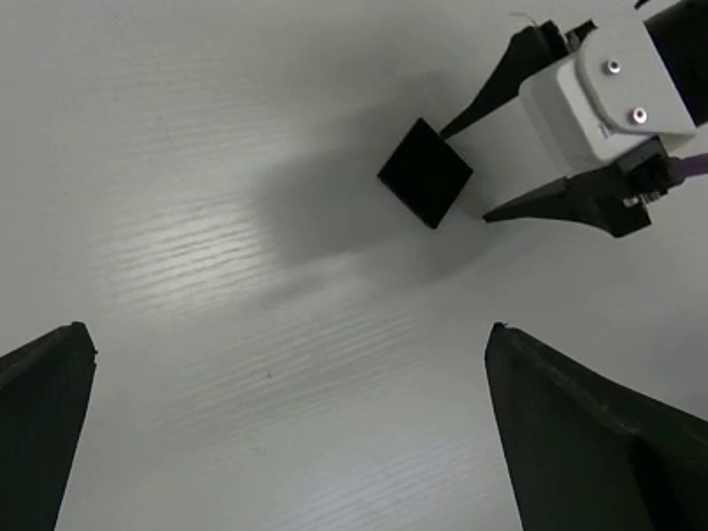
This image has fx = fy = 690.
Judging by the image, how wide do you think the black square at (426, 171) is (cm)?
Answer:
It's about 5cm across.
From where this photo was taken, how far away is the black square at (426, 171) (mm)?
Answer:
Maybe 408mm.
